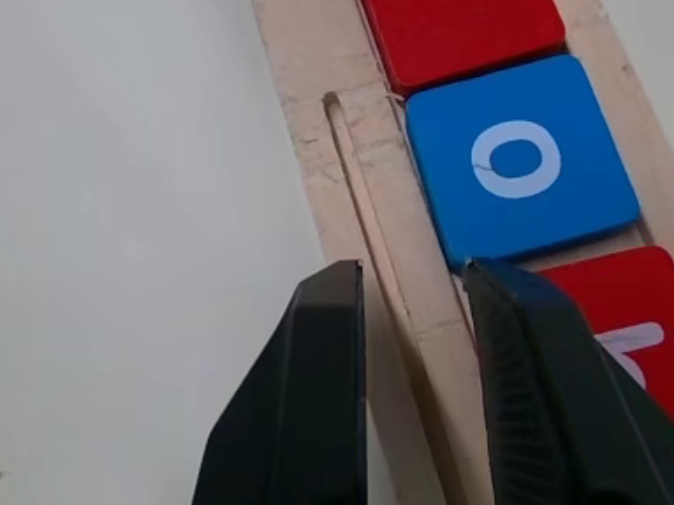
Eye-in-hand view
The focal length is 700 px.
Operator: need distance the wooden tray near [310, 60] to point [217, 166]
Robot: Just about 1 inch.
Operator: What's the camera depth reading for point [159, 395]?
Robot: About 5 inches from the camera.
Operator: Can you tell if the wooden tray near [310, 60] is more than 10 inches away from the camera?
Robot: No
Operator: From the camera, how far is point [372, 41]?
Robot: I'd estimate 5 inches.
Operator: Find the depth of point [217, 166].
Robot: Around 5 inches.
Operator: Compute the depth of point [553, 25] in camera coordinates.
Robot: It's roughly 4 inches from the lens.
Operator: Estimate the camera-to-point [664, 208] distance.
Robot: Roughly 4 inches from the viewpoint.
